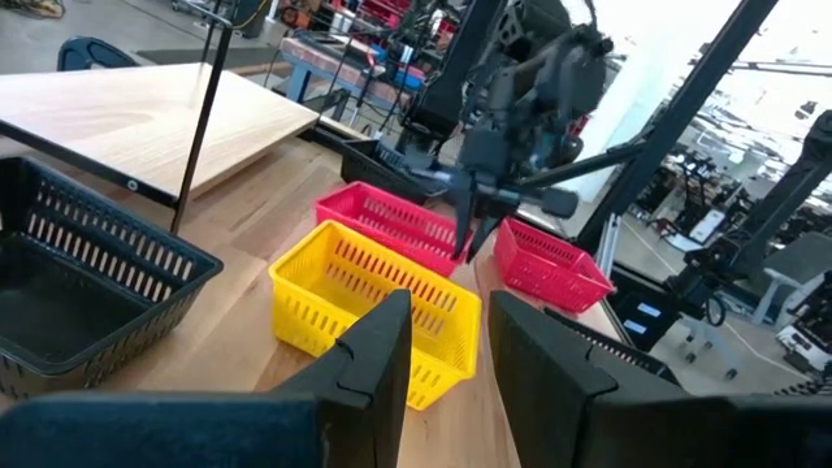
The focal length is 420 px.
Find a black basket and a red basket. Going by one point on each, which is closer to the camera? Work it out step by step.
Black basket: pixel (102, 278), depth ≈ 27.4 cm
Red basket: pixel (550, 271), depth ≈ 53.5 cm
Depths: 27.4 < 53.5
Answer: black basket
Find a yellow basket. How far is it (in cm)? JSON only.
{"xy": [339, 272], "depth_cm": 38.2}
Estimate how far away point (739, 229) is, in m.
0.753
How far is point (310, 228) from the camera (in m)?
0.460
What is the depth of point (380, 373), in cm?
6.4
